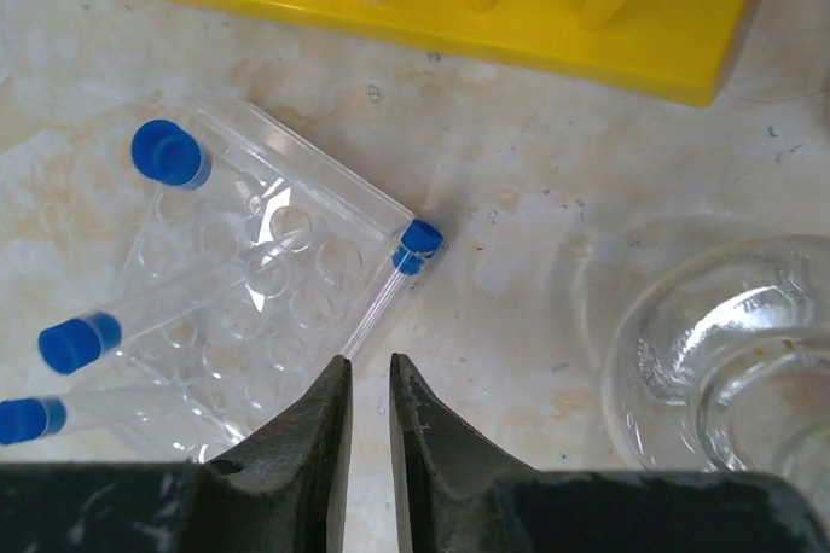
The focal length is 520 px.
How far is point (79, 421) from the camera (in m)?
0.254
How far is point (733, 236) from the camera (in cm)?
16.1
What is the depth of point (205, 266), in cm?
21.2
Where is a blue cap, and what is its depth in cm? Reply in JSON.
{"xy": [28, 419], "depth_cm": 14.8}
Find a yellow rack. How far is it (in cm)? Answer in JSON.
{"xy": [643, 45], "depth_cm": 14.2}
